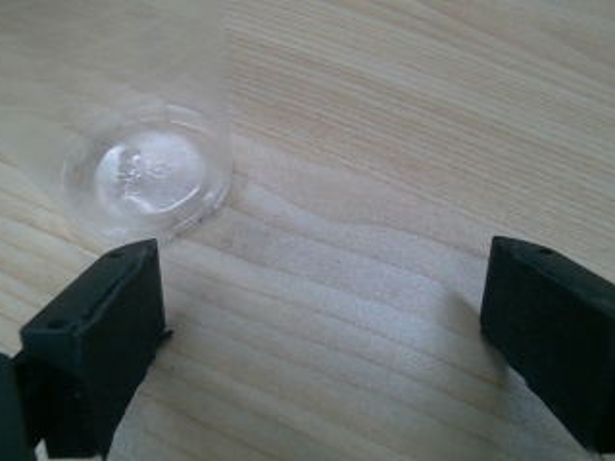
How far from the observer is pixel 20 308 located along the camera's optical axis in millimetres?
100

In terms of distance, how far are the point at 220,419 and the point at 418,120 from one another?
4.16 inches

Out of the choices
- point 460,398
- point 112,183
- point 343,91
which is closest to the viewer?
point 460,398

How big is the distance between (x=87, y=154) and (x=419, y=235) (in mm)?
101

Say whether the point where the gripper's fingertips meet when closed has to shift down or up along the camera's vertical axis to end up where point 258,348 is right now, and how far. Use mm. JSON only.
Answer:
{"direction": "down", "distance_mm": 22}

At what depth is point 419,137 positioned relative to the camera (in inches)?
5.26

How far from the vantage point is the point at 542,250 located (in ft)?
0.27

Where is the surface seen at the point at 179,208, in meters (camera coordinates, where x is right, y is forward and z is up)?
(-0.036, 0.115, 0.006)

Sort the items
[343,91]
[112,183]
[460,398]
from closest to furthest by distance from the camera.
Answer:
1. [460,398]
2. [112,183]
3. [343,91]

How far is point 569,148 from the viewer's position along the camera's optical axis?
0.13 metres

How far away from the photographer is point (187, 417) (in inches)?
3.56

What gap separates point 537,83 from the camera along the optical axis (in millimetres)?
148

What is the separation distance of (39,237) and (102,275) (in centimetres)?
5.6

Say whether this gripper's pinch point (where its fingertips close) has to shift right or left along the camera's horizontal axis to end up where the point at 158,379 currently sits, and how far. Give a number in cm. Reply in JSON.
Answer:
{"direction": "left", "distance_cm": 3.7}

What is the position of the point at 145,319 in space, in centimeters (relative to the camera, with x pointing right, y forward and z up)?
(-3.0, 7.6, -1.7)

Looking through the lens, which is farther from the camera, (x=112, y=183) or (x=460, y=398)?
(x=112, y=183)

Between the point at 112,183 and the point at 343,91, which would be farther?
the point at 343,91

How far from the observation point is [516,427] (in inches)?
3.69

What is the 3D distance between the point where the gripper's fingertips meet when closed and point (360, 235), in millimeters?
13

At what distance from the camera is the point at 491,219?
0.394ft

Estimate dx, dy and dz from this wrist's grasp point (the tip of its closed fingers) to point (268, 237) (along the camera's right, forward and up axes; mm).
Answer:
(-14, 1, 5)

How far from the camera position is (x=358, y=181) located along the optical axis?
0.407ft

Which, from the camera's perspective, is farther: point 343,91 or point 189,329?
point 343,91

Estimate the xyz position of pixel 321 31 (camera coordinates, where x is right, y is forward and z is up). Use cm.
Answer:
(0.5, 15.8, 7.5)

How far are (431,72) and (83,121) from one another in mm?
118

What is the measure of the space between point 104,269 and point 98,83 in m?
0.09
